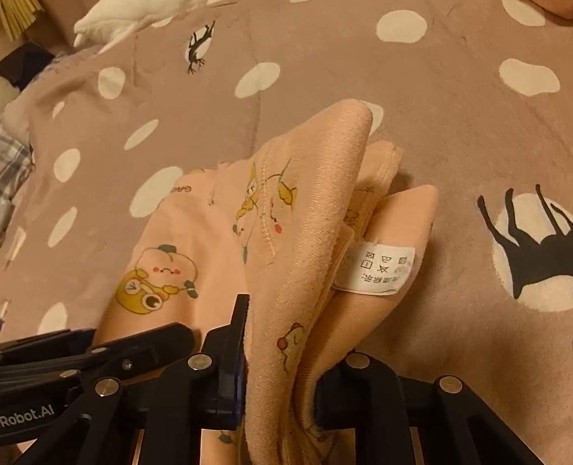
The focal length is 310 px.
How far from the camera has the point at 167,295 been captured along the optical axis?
0.512 feet

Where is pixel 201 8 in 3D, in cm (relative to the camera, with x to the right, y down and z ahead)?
(-16.1, -43.3, 46.4)

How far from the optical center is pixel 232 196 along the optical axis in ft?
0.624

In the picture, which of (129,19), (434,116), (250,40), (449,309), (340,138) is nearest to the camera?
(340,138)

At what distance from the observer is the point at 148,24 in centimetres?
50.9

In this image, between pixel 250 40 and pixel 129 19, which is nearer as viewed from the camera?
pixel 250 40

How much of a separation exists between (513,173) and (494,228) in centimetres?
4.7

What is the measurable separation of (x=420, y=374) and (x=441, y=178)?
117mm

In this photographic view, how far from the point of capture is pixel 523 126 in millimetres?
170

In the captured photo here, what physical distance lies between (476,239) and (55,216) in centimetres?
53.8

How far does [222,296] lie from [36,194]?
55.7cm

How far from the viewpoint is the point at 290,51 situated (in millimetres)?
360

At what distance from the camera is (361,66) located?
295mm

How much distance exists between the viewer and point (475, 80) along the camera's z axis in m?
0.218

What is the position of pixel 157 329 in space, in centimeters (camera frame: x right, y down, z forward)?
(-5.9, 4.5, 12.9)

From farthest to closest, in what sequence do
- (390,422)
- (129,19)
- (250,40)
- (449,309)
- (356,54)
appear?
(129,19)
(250,40)
(356,54)
(449,309)
(390,422)

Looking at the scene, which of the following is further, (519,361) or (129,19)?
(129,19)

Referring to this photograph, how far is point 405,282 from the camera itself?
9.0 cm

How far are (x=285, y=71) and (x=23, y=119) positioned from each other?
91.9cm

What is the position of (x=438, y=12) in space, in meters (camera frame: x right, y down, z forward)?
(0.196, -0.277, 0.282)

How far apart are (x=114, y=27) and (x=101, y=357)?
731 mm

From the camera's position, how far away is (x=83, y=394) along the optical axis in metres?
0.060
